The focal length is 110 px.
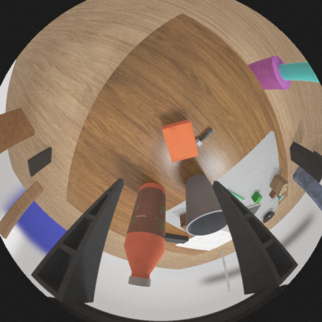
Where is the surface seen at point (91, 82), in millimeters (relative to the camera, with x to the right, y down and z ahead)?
(-571, -642, 610)

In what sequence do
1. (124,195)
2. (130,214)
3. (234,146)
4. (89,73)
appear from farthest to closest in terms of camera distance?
(89,73) > (130,214) > (124,195) > (234,146)

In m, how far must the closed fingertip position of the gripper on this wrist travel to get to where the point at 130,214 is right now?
0.26

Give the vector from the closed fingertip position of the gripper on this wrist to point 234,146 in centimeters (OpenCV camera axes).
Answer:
(14.3, -5.3, 8.5)

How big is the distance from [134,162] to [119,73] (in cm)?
17.7

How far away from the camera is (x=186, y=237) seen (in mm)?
350

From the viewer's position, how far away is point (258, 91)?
13.3 cm

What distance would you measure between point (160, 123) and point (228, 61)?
7.38 inches

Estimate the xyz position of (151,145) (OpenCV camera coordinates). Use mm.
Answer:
(-17, -29, 201)

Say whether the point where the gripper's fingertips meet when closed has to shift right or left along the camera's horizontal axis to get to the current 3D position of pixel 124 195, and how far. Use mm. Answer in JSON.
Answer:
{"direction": "left", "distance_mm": 103}

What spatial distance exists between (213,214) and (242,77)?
0.28 metres

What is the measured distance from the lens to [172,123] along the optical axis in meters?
0.18

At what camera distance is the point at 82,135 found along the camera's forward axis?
0.20m

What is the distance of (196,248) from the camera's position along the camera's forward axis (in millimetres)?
438

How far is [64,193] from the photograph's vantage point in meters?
1.24

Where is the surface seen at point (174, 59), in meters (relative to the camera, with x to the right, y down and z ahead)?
(0.023, -0.171, 0.128)

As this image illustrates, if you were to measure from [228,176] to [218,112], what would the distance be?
149 millimetres

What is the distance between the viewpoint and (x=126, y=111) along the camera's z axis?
174 mm

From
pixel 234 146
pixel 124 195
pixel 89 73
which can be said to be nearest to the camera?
pixel 234 146

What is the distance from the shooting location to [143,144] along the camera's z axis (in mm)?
201

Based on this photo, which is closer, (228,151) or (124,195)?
(228,151)

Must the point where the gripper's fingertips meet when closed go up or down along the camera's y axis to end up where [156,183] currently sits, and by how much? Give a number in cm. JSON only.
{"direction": "down", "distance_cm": 2.7}

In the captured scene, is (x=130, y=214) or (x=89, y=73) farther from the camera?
(x=89, y=73)

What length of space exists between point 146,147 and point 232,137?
0.17 metres

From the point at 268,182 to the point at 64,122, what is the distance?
1490mm

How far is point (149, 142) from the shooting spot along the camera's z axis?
0.20 meters

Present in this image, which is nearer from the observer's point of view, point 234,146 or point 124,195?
point 234,146
